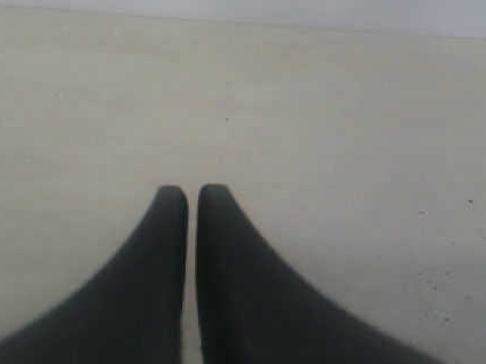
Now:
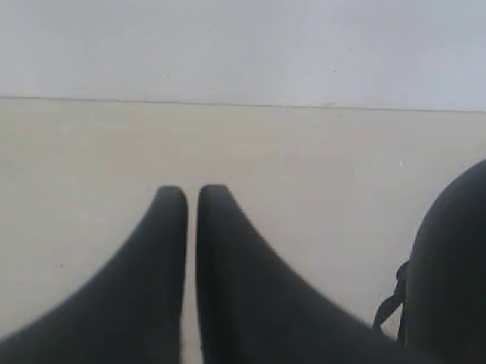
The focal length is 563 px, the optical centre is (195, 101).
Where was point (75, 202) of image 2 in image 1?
[234, 80]
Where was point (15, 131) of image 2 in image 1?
[171, 36]
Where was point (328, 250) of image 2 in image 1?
out of view
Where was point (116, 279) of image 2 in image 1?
on the gripper
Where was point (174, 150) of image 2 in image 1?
[334, 56]
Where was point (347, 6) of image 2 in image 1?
out of view
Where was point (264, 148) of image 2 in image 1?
[433, 60]
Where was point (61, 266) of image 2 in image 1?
[225, 119]
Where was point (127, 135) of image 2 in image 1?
[282, 44]
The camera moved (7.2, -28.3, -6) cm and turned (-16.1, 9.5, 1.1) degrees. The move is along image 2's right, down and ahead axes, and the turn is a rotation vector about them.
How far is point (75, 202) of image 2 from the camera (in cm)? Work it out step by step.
In image 1: (234, 80)
Lens distortion: small
Without the rotation = (234, 80) rotated by (16.1, -9.5, -1.1) degrees = (137, -85)
Shift in y = -85 - 202 = -287 px
Pixels from centre = -85 - 101 = -186 px
Depth = (focal length × move down - pixels from centre × move ahead) / shift = (563 × (-28.3) - (-186) × (-6)) / (-287) = (-15932.9 - 1116) / (-287) = -17048.9 / (-287) = 59.4 cm
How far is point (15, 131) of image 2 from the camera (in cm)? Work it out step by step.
In image 1: (171, 36)
Lens distortion: small
Without the rotation = (171, 36) rotated by (16.1, -9.5, -1.1) degrees = (67, -137)
Shift in y = -137 - 131 = -268 px
Pixels from centre = -137 - 101 = -238 px
Depth = (focal length × move down - pixels from centre × move ahead) / shift = (563 × (-28.3) - (-238) × (-6)) / (-268) = (-15932.9 - 1428) / (-268) = -17360.9 / (-268) = 64.8 cm
